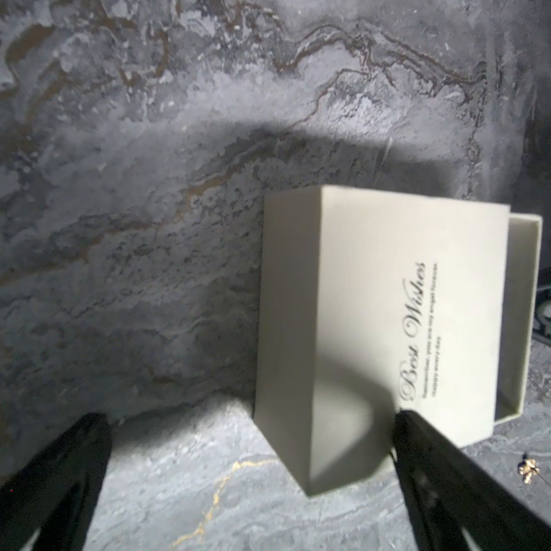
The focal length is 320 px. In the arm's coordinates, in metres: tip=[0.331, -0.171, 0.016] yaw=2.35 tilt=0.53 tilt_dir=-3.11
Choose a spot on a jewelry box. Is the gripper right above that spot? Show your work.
Jewelry box: pixel (382, 303)
Spot straight below the gripper: (238, 413)
Error right in the picture ~ 0.029 m
Error up in the picture ~ 0.038 m
Picture right, in the arm's axes = (cos(yaw), sin(yaw)) = (cos(2.35), sin(2.35)) = (-0.703, 0.711)
Picture up, in the arm's axes = (-sin(yaw), cos(yaw)) = (-0.711, -0.703)
Move = error right * picture right + error up * picture up = 0.029 * (-0.703, 0.711) + 0.038 * (-0.711, -0.703) = (-0.047, -0.006) m
Goal = tip + move = (0.331, -0.171) + (-0.047, -0.006) = (0.284, -0.177) m
Length of the move = sqrt((-0.047)**2 + (-0.006)**2) = 0.047 m
Lined up (within 0.02 m)? 0.047 >= 0.02, so no
